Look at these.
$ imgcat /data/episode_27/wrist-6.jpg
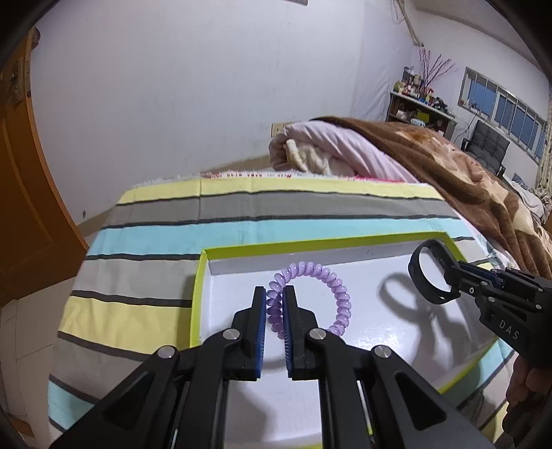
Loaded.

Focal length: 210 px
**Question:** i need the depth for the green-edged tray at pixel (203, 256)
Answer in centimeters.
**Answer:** Approx. 16.1 cm

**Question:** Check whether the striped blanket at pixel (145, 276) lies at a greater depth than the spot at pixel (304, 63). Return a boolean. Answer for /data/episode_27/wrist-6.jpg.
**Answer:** False

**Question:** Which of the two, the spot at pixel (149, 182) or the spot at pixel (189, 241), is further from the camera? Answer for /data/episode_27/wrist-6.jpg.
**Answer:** The spot at pixel (149, 182)

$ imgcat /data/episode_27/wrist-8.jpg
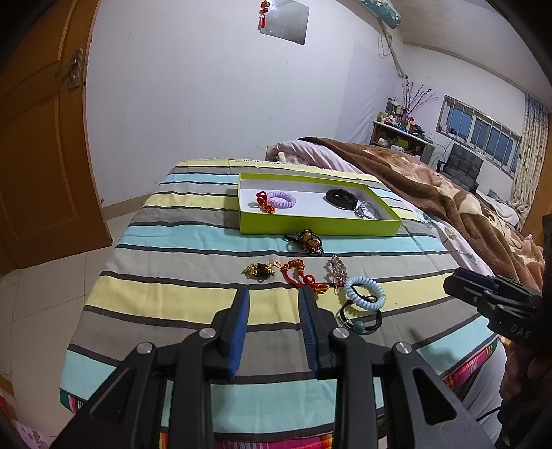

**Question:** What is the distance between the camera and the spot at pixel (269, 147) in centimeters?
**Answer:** Approx. 153.7 cm

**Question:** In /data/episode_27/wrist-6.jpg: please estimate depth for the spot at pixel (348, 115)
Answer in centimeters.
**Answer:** Approx. 151.3 cm

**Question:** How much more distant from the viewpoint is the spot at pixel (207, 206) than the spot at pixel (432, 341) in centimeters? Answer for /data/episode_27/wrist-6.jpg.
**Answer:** Approx. 11.7 cm

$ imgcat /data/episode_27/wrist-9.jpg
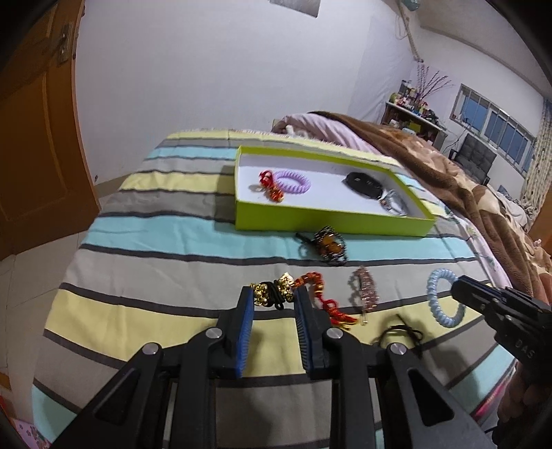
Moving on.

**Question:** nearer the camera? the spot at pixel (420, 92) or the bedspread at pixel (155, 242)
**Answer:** The bedspread at pixel (155, 242)

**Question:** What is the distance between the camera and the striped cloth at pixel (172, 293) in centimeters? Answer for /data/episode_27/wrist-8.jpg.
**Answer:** Approx. 19.6 cm

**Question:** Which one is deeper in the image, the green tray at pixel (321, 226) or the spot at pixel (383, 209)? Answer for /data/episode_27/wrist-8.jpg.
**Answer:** The spot at pixel (383, 209)

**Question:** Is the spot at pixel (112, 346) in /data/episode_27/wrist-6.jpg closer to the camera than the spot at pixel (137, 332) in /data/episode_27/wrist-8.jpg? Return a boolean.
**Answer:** True

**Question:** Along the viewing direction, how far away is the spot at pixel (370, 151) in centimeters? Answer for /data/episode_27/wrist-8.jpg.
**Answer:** Approx. 96.7 cm

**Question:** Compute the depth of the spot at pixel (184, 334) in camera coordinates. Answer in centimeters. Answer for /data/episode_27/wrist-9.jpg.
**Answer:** Approx. 12.9 cm

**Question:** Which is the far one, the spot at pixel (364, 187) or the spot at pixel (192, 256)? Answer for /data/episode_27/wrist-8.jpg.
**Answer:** The spot at pixel (364, 187)

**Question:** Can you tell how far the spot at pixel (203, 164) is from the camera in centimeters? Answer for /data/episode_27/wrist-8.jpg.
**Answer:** Approx. 49.4 cm

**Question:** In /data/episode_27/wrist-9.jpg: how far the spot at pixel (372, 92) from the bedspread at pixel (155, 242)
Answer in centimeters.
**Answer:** Approx. 235.8 cm

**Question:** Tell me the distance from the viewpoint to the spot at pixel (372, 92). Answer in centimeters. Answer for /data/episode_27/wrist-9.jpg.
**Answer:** Approx. 161.4 cm

